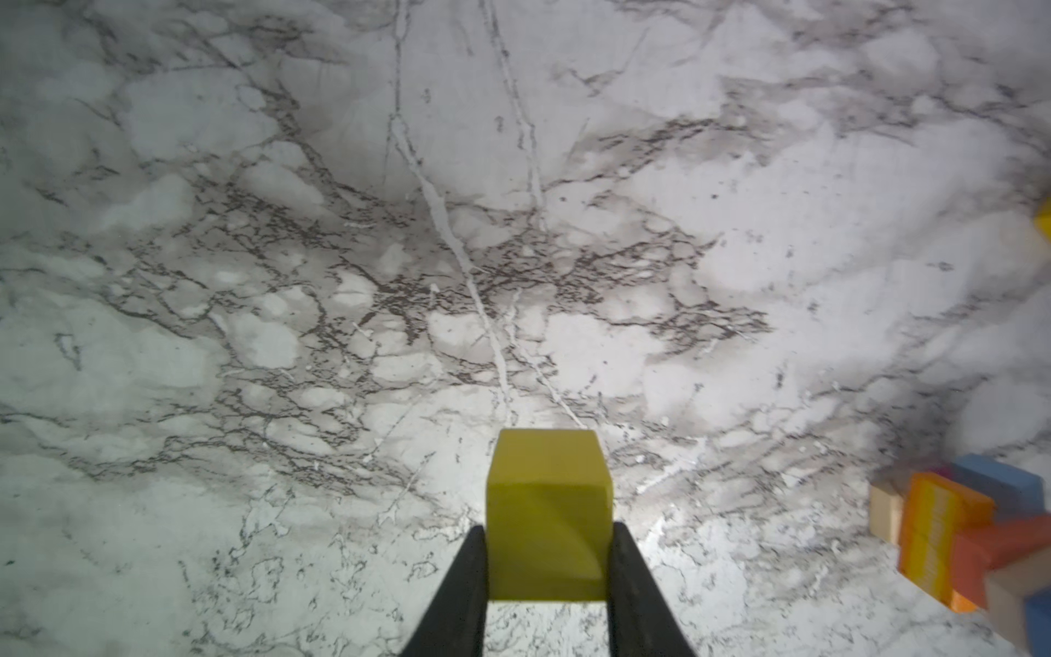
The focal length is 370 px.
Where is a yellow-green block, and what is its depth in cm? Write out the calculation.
Position in the image: (549, 487)
Endpoints: (486, 515), (611, 515)
Apparent size = 611 - 486 = 125 px
Real size: about 2.9 cm
Distance from the camera = focal length * real size / apparent size = 370 * 2.9 / 125 = 8.6 cm
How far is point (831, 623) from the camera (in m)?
0.234
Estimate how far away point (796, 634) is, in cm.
23.2
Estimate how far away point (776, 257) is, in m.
0.198
